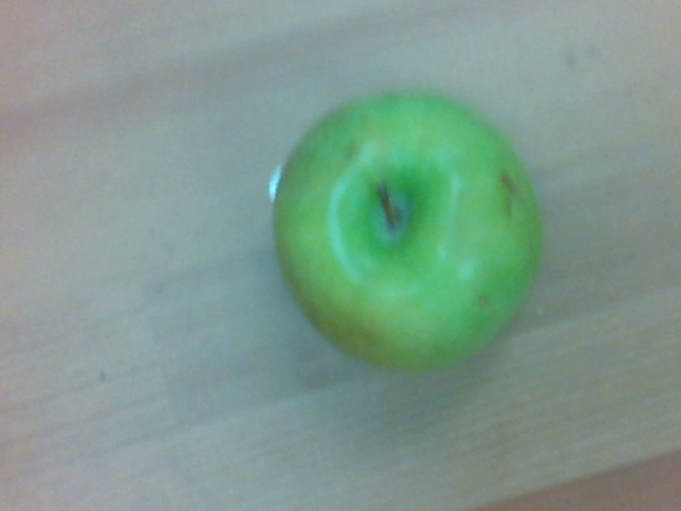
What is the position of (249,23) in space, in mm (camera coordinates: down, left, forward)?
(-64, 25, 317)

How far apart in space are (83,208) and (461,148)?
0.353 ft

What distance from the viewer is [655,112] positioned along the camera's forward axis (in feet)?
1.034

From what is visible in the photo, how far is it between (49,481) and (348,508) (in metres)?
0.080

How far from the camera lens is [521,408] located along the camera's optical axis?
31.1cm

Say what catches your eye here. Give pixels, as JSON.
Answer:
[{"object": "apple", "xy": [408, 227]}]

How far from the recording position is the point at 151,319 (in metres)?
0.312

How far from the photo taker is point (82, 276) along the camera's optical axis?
1.025 feet

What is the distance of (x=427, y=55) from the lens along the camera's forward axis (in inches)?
12.44

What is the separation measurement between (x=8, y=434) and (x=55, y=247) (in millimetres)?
51

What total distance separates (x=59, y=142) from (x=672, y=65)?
17.0 centimetres

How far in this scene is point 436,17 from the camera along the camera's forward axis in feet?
1.039

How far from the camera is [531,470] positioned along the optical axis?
1.016 feet

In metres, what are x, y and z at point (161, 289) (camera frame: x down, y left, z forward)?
(0.009, 0.049, 0.312)

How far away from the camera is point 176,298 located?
312 millimetres
